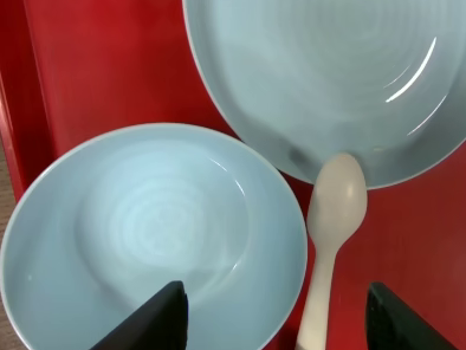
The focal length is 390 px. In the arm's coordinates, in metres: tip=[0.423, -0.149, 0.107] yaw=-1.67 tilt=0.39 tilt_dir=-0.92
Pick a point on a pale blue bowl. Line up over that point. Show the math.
Pale blue bowl: at (162, 206)
Spot straight below the gripper: (214, 188)
Offset right in the picture ≈ -0.026 m
Offset up in the picture ≈ -0.008 m
Picture right, in the arm's axes = (cos(yaw), sin(yaw)) = (cos(-1.67), sin(-1.67)) = (-0.099, -0.995)
Picture up, in the arm's axes = (-sin(yaw), cos(yaw)) = (0.995, -0.099)
Move = offset right * picture right + offset up * picture up = -0.026 * (-0.099, -0.995) + (-0.008) * (0.995, -0.099) = (-0.005, 0.027) m
New position = tip + move = (0.423, -0.149) + (-0.005, 0.027) = (0.418, -0.122) m
Length of the move = sqrt((-0.005)^2 + 0.027^2) = 0.027 m
Lined up before the move (within 0.02 m)? 0.027 >= 0.02, so no
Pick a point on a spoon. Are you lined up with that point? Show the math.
Spoon: at (338, 198)
Spot straight below the gripper: (214, 188)
Offset right in the picture ≈ 0.057 m
Offset up in the picture ≈ -0.001 m
Picture right, in the arm's axes = (cos(yaw), sin(yaw)) = (cos(-1.67), sin(-1.67)) = (-0.099, -0.995)
Picture up, in the arm's axes = (-sin(yaw), cos(yaw)) = (0.995, -0.099)
Move = offset right * picture right + offset up * picture up = 0.057 * (-0.099, -0.995) + (-0.001) * (0.995, -0.099) = (-0.007, -0.057) m
New position = tip + move = (0.423, -0.149) + (-0.007, -0.057) = (0.416, -0.206) m
Length of the move = sqrt((-0.007)^2 + (-0.057)^2) = 0.057 m
Lined up (within 0.02 m)? 0.057 >= 0.02, so no
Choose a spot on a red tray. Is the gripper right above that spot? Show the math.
Red tray: at (78, 10)
Spot straight below the gripper: (214, 188)
Offset right in the picture ≈ -0.059 m
Offset up in the picture ≈ 0.086 m
Picture right, in the arm's axes = (cos(yaw), sin(yaw)) = (cos(-1.67), sin(-1.67)) = (-0.099, -0.995)
Picture up, in the arm's axes = (-sin(yaw), cos(yaw)) = (0.995, -0.099)
Move = offset right * picture right + offset up * picture up = -0.059 * (-0.099, -0.995) + 0.086 * (0.995, -0.099) = (0.091, 0.050) m
New position = tip + move = (0.423, -0.149) + (0.091, 0.050) = (0.514, -0.099) m
Length of the move = sqrt(0.091^2 + 0.050^2) = 0.104 m
Lined up (within 0.02 m)? 0.104 >= 0.02, so no
